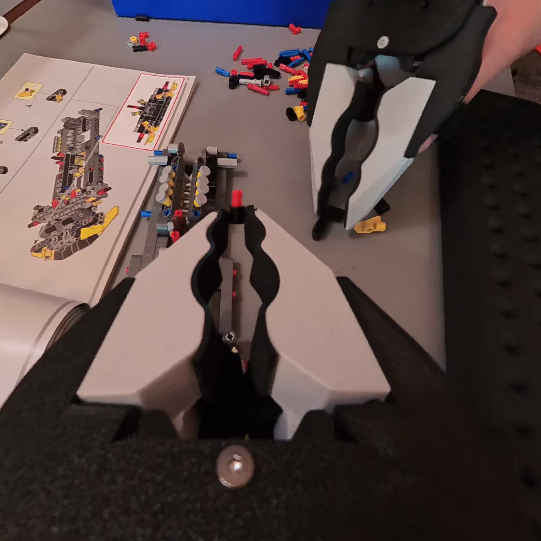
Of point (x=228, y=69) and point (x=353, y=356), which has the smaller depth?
point (x=353, y=356)
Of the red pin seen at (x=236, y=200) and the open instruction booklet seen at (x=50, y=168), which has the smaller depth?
the red pin
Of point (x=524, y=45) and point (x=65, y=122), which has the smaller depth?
point (x=524, y=45)
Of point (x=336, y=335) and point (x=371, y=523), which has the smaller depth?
point (x=371, y=523)
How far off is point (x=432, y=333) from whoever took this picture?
Estimated at 22.1 cm.
